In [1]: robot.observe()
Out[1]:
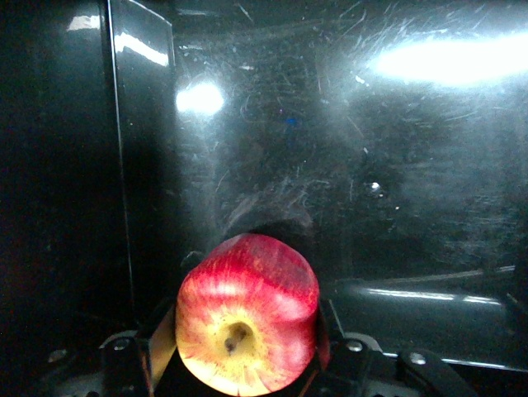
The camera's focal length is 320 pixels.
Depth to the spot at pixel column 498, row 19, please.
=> Roughly 15.2 cm.
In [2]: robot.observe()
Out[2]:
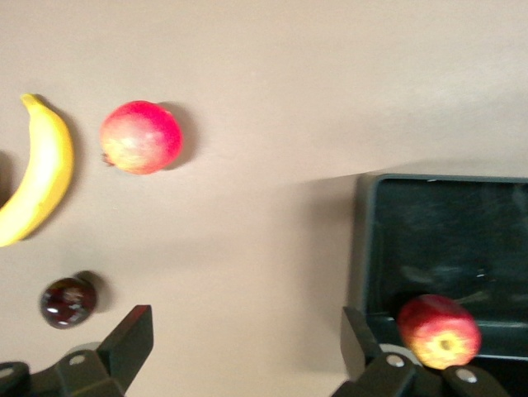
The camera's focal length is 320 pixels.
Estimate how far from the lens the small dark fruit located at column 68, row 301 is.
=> The camera is 37.1 cm from the small dark fruit located at column 68, row 301.
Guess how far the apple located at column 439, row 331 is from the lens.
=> That's 32.1 cm.
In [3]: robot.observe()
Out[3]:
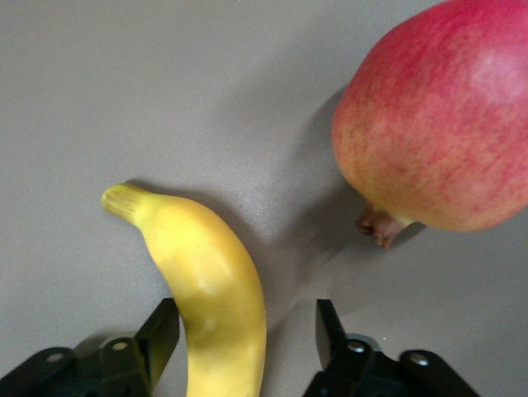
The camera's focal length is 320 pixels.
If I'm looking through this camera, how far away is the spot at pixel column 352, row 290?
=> Maybe 16.3 cm.
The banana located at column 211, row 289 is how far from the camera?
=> Roughly 13.2 cm from the viewpoint.
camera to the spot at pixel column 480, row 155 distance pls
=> The spot at pixel column 480, row 155 sits about 8.3 cm away.
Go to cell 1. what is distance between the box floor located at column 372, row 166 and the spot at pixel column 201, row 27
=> About 11.8 cm apart.
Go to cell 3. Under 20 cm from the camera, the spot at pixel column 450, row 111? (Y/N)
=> Y
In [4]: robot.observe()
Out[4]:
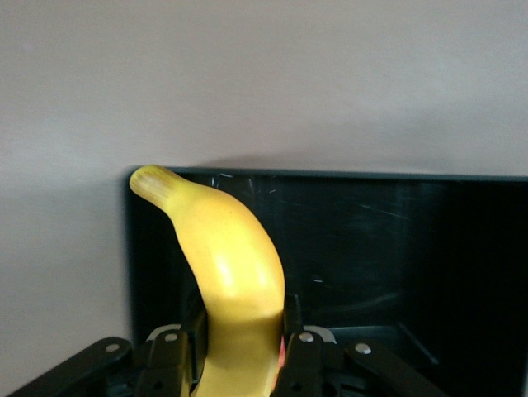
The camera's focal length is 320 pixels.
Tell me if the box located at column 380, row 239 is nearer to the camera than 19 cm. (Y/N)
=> N
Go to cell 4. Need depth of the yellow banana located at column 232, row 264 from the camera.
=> It's 13.2 cm away.
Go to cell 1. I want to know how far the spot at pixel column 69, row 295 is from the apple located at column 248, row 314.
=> Straight line: 9.8 cm.
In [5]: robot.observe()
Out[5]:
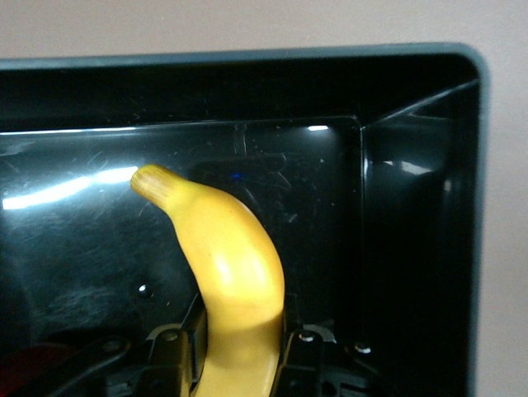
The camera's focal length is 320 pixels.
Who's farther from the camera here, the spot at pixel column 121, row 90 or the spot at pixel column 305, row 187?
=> I think the spot at pixel column 305, row 187.
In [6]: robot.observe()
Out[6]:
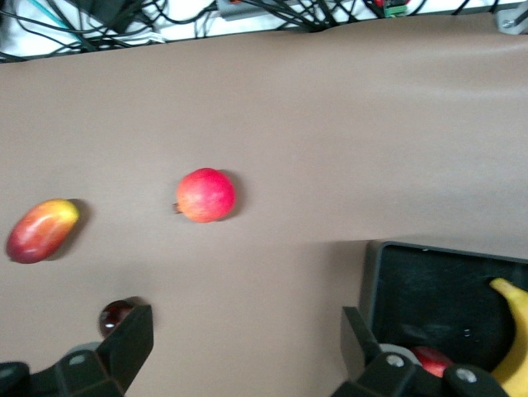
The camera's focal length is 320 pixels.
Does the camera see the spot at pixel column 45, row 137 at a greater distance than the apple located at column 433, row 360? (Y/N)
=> Y
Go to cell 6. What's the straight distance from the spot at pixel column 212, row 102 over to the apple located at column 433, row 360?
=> Roughly 46.4 cm.
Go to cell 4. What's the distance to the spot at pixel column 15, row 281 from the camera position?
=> Around 31.7 cm.
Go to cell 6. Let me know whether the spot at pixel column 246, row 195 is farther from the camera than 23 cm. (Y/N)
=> Y
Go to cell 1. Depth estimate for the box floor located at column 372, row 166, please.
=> Close to 17.6 cm.
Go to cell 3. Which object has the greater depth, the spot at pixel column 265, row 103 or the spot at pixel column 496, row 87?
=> The spot at pixel column 265, row 103 is farther.
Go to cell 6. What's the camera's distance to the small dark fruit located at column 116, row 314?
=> Approximately 45.0 cm.
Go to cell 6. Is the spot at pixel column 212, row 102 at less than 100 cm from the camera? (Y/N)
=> Y
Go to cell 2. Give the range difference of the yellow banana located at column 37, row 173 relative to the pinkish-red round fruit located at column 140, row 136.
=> It's 5.1 cm farther away.
